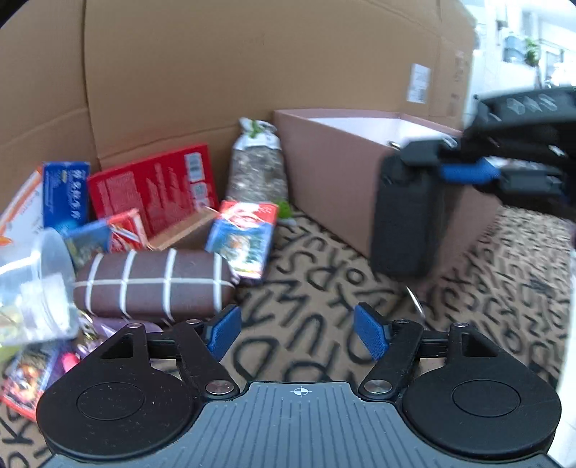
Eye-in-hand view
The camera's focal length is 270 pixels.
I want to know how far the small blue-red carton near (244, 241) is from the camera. Roughly 25.7 cm from the viewpoint.
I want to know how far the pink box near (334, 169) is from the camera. Roughly 27.2 cm from the viewpoint.
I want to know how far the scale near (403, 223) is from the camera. Roughly 16.0 cm from the viewpoint.
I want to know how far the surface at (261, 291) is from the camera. Roughly 24.0 cm from the viewpoint.
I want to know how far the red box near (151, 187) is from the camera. Roughly 24.3 cm from the viewpoint.
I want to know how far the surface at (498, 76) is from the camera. Roughly 86.8 cm from the viewpoint.
